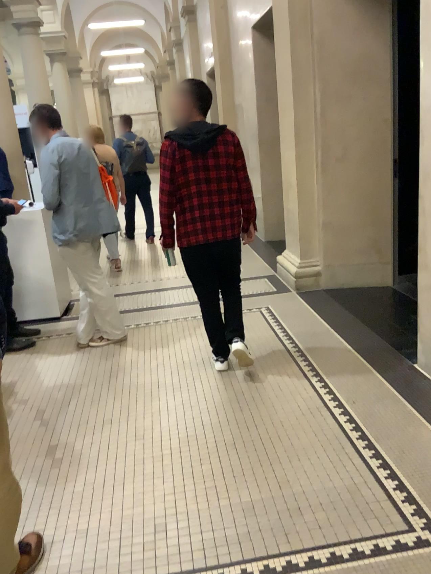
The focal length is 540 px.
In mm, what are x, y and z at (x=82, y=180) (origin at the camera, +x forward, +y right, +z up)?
(3749, -916, 738)

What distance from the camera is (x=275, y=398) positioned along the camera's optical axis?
309cm

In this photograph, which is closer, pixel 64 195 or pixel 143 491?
pixel 143 491

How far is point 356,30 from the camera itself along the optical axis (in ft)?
14.3

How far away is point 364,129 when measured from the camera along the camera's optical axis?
458 cm

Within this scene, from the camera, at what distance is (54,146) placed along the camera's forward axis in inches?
147

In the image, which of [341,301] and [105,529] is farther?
[341,301]

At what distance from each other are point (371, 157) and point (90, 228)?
2.46 meters

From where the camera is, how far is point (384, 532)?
198 centimetres

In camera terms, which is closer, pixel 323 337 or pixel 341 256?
pixel 323 337

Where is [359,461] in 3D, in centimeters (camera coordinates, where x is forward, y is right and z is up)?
(242, 64, -78)

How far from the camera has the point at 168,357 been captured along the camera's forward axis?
383 centimetres

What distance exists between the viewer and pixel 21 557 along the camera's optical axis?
1.99 m

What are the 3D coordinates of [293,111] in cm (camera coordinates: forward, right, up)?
(473, 68, 153)

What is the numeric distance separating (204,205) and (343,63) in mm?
2239

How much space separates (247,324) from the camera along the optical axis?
435 cm

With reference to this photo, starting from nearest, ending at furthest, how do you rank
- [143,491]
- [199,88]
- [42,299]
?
[143,491], [199,88], [42,299]

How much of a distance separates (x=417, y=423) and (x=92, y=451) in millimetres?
1617

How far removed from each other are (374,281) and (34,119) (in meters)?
3.15

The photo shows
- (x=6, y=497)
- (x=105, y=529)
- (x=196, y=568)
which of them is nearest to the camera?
(x=6, y=497)

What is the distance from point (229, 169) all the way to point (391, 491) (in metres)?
1.89

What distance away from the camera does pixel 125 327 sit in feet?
14.7

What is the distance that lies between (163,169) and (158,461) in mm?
1595
